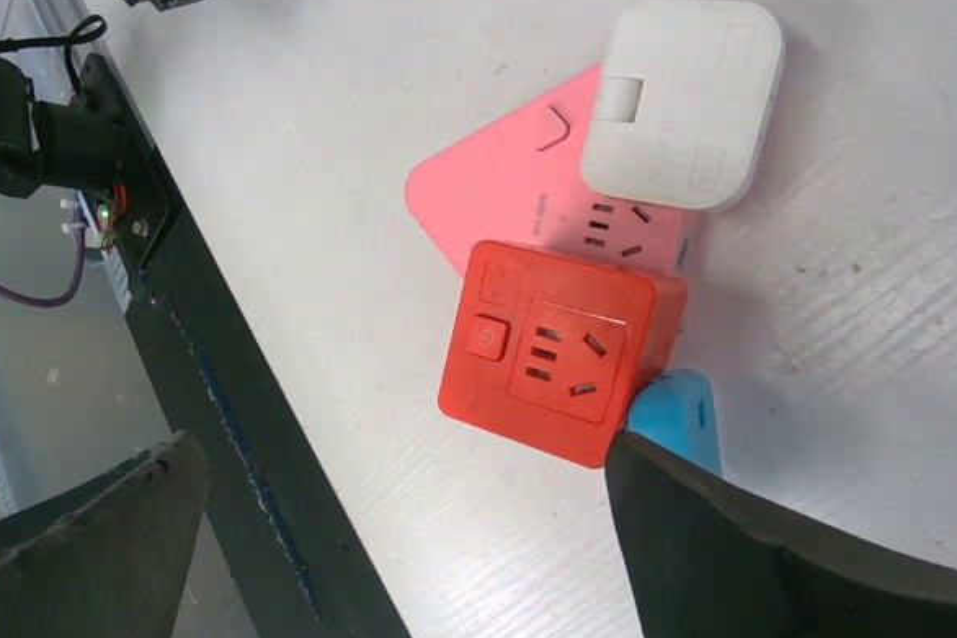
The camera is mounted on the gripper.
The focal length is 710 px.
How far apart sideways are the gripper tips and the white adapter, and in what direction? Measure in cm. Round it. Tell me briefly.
Around 9 centimeters right.
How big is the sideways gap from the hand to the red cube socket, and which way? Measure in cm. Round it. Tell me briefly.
Approximately 5 centimeters right.
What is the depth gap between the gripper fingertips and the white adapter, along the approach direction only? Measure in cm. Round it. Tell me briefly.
The white adapter: 14 centimeters.
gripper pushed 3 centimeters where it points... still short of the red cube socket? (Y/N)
Y
